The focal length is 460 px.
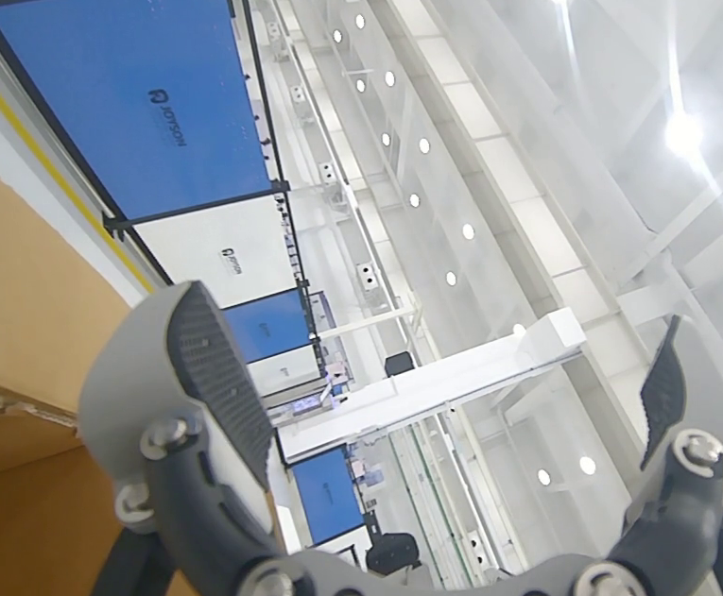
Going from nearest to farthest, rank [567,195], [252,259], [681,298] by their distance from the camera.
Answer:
[252,259], [681,298], [567,195]

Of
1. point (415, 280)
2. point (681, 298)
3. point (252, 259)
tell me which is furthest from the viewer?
point (415, 280)

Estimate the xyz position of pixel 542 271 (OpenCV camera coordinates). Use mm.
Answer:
(2195, -324, 5268)

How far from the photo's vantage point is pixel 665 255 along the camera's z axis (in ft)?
14.177

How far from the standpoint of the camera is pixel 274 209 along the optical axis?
320.2 centimetres

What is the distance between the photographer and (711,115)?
353.9cm

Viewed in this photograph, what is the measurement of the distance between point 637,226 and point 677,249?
478 mm

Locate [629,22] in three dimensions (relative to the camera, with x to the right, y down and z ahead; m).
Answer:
(2.618, -2.758, 4.004)

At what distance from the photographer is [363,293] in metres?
7.603

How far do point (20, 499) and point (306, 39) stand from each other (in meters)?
10.076

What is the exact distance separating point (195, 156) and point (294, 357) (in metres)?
2.890

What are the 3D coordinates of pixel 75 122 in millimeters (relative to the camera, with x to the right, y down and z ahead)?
(-1372, -845, 2354)

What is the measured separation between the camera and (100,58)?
7.026 ft

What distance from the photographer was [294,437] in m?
6.288

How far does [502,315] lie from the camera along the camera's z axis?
6.485 metres

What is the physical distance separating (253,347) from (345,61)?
664.9 cm

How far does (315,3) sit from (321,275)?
18.466 feet

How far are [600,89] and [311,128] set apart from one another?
202.68 inches

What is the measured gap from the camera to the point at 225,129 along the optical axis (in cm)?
260.2

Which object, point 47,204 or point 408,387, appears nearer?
point 47,204

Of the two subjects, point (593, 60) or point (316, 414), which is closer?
point (593, 60)

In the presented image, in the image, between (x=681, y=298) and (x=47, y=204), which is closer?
(x=47, y=204)

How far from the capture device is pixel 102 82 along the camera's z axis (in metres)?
2.234
